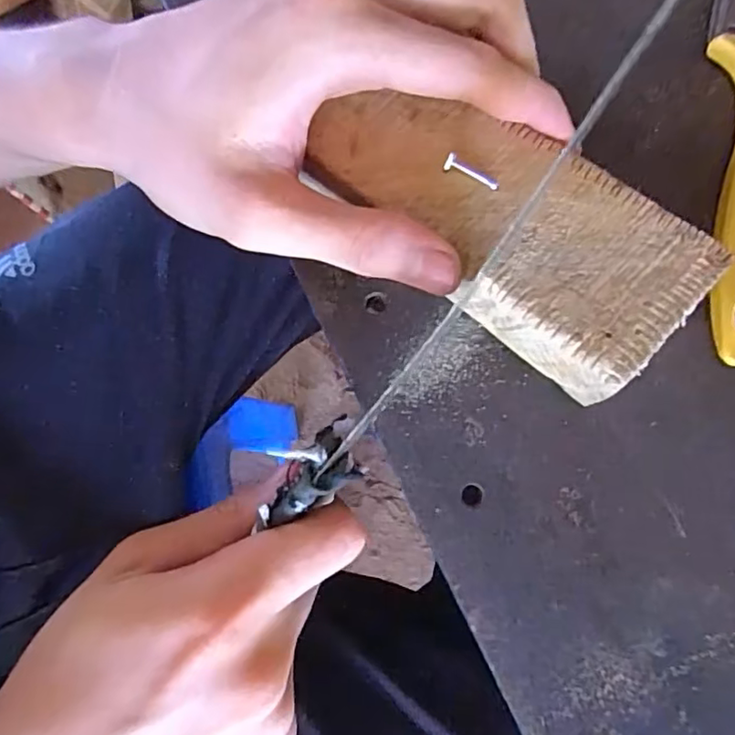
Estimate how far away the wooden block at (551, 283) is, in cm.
18.3
